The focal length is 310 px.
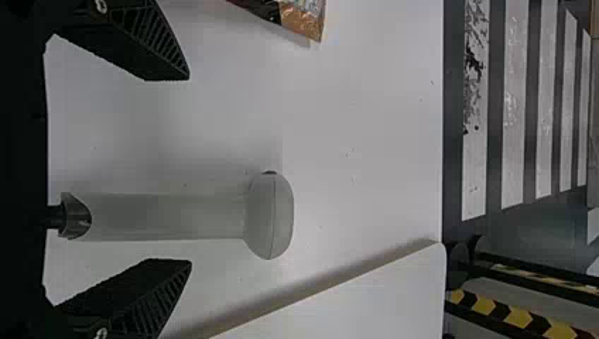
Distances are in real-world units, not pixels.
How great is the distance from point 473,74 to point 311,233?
237.7 cm

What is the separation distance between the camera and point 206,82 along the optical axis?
257mm

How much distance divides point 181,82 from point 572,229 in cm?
566.9

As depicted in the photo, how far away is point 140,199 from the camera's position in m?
0.19

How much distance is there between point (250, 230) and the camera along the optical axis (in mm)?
219

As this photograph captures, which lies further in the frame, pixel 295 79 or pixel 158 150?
pixel 295 79

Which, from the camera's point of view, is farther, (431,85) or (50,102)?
(431,85)

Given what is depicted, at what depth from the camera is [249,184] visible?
0.931 ft

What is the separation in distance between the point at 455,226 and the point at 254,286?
2.15 metres

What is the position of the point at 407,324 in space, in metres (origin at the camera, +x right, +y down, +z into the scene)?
(0.144, 0.218, 0.426)

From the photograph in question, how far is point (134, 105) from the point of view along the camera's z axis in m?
0.22

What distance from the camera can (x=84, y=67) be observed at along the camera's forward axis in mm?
204

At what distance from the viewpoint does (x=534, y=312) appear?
6.020 feet

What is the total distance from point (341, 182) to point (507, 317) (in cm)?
206.2

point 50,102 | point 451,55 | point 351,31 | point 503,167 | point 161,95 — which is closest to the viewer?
point 50,102

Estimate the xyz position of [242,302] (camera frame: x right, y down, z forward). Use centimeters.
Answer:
(-5.7, 12.5, 28.4)

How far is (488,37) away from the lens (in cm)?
234.9
